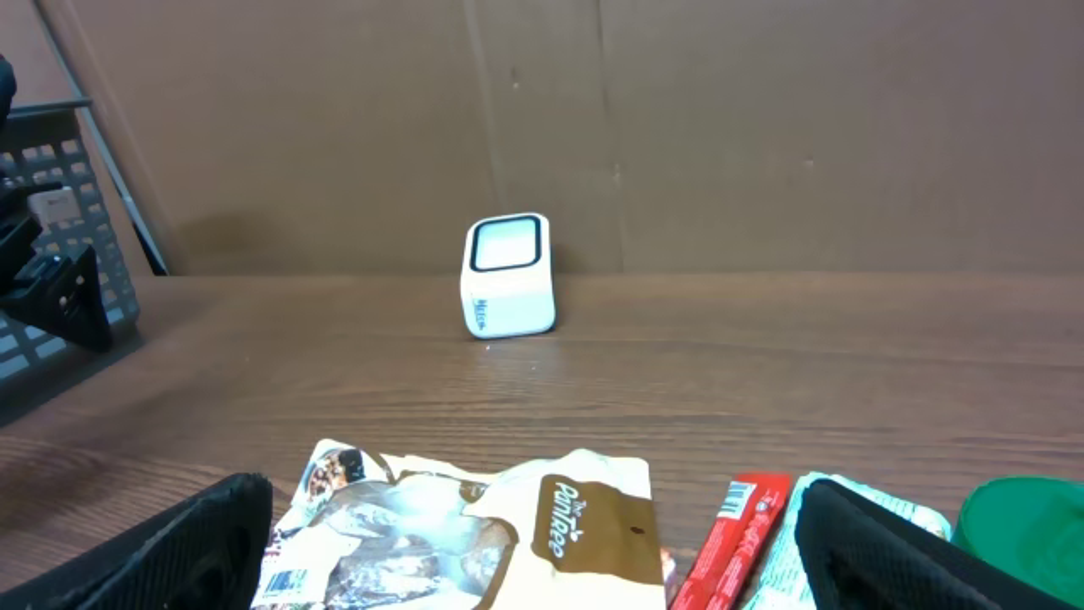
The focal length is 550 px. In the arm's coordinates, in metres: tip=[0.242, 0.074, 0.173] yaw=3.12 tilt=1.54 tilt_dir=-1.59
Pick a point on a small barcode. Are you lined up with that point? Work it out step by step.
Small barcode: pixel (739, 492)
Going straight down, the gripper lands: below the image
Error right in the image ≈ 0.090 m
Error up in the image ≈ 0.165 m
Image right, in the arm's axes = (cos(yaw), sin(yaw)) = (cos(3.12), sin(3.12)) = (-1.000, 0.022)
Image up, in the arm's axes = (-sin(yaw), cos(yaw)) = (-0.022, -1.000)
Move = error right · image right + error up · image up = 0.090 · (-1.000, 0.022) + 0.165 · (-0.022, -1.000) = (-0.094, -0.163) m
Goal = tip + move = (0.242, 0.074) + (-0.094, -0.163) = (0.148, -0.089) m
Distance to move = √((-0.094)² + (-0.163)²) = 0.188 m
Lined up (within 0.02 m)? 0.188 ≥ 0.02, so no
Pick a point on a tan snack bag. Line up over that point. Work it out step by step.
Tan snack bag: pixel (409, 534)
Going straight down, the gripper lands: below the image
Error right in the image ≈ -0.097 m
Error up in the image ≈ 0.149 m
Image right, in the arm's axes = (cos(yaw), sin(yaw)) = (cos(3.12), sin(3.12)) = (-1.000, 0.022)
Image up, in the arm's axes = (-sin(yaw), cos(yaw)) = (-0.022, -1.000)
Move = error right · image right + error up · image up = -0.097 · (-1.000, 0.022) + 0.149 · (-0.022, -1.000) = (0.094, -0.151) m
Goal = tip + move = (0.242, 0.074) + (0.094, -0.151) = (0.336, -0.077) m
Distance to move = √(0.094² + (-0.151)²) = 0.178 m
Lined up to begin with (within 0.02 m)? 0.178 ≥ 0.02, so no
